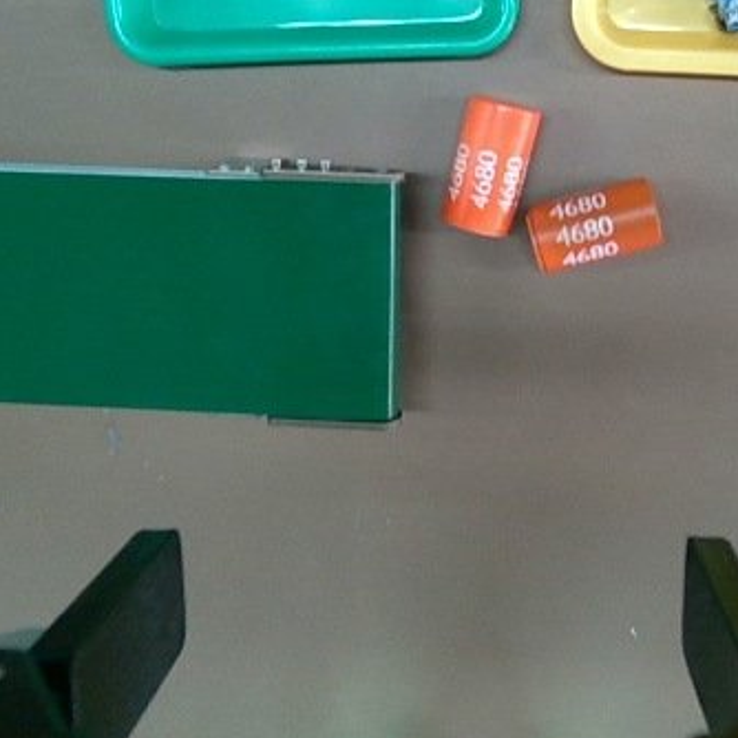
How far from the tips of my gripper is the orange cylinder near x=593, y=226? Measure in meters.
Distance is 0.384 meters.
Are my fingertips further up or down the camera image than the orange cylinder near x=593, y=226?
The fingertips are further down in the camera image.
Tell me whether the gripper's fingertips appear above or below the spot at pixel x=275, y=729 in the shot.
The gripper's fingertips appear above the spot at pixel x=275, y=729 in the shot.
